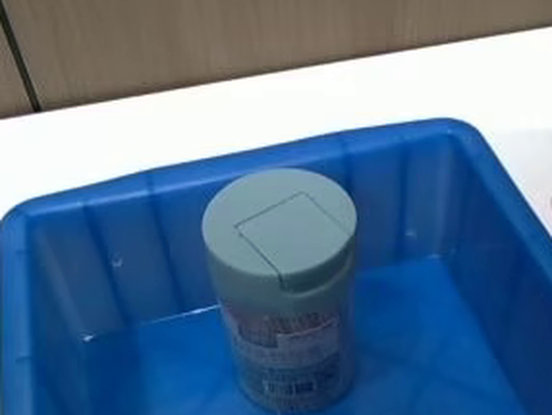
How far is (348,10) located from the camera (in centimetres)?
45.3

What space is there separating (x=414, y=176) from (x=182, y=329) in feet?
0.365

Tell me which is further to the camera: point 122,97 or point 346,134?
point 122,97

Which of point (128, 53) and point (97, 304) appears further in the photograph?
point (128, 53)

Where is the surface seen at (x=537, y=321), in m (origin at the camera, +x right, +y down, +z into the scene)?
(0.088, 0.038, 0.246)

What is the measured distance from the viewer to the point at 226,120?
0.433 meters

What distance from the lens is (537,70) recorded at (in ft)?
1.489

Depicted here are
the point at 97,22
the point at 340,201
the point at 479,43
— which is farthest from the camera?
the point at 479,43

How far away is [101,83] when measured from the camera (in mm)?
448

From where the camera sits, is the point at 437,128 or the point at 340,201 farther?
the point at 437,128

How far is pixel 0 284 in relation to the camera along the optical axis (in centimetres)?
24.6

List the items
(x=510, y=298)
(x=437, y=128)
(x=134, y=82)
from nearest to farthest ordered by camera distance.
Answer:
1. (x=510, y=298)
2. (x=437, y=128)
3. (x=134, y=82)

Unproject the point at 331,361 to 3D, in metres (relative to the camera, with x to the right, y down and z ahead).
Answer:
(0.019, 0.053, 0.260)

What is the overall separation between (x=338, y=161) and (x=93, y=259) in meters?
0.097

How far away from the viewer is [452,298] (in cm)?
31.1

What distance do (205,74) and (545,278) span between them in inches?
10.86

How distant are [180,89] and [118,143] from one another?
0.190 ft

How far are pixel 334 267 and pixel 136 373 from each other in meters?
0.107

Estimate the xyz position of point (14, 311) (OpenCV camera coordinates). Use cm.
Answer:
(-7.8, 3.2, 23.6)

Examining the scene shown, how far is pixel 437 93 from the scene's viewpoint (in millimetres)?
442

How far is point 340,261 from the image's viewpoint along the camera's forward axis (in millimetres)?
230

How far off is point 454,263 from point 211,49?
209 millimetres

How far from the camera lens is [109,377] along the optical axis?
29.5 cm
